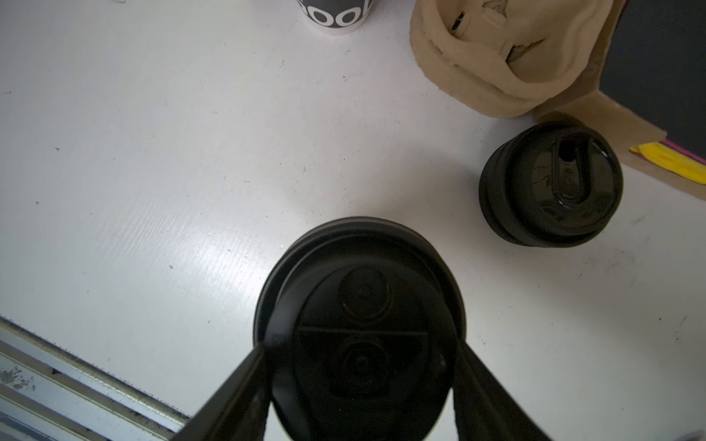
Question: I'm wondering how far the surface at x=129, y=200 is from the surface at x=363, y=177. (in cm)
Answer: 19.4cm

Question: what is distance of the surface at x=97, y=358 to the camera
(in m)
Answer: 0.204m

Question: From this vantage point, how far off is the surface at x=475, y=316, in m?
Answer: 0.223m

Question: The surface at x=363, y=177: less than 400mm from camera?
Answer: yes

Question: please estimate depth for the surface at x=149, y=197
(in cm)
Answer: 20.5cm

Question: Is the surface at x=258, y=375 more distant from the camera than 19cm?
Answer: no

